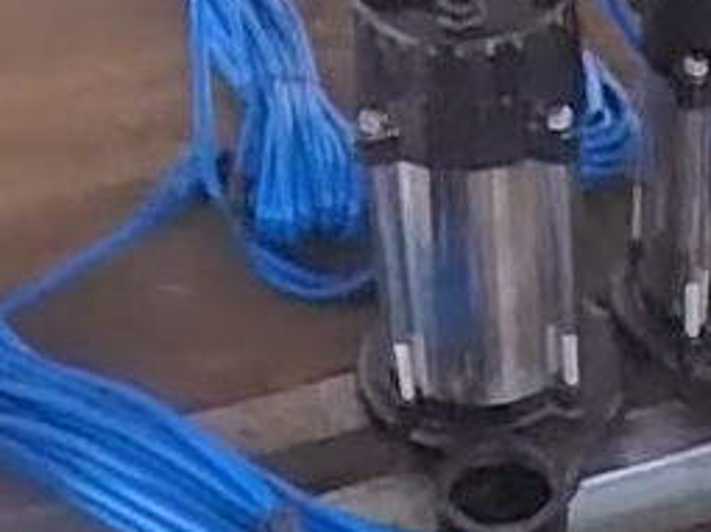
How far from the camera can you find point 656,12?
0.691m

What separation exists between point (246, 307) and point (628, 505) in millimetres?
214

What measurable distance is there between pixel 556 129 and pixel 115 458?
251 millimetres

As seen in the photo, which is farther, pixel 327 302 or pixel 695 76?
pixel 327 302

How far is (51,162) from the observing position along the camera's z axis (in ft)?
3.195

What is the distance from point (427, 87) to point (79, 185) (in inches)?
13.34

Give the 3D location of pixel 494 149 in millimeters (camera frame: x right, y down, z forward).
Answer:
(54, -45, 674)

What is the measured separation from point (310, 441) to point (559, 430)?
12.1 centimetres

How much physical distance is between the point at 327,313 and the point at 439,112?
0.217 meters

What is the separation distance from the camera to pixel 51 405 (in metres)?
0.793

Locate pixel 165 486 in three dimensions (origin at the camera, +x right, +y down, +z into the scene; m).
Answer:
(-0.081, 0.094, 0.762)

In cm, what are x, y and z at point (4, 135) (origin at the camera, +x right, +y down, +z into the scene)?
(-19.6, -7.4, 99.1)

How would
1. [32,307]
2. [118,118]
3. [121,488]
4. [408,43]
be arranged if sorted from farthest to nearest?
[118,118], [32,307], [121,488], [408,43]

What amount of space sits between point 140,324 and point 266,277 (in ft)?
0.219

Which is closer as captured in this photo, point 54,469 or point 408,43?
point 408,43

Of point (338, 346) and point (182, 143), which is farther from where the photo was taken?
point (182, 143)

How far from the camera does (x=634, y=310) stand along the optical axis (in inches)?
32.90

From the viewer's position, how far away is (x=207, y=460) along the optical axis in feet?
2.492

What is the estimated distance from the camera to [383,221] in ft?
2.348

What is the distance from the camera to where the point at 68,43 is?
1.106 meters

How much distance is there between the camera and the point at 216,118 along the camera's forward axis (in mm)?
966

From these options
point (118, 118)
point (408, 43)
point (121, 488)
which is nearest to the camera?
point (408, 43)

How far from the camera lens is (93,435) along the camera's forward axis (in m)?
0.782
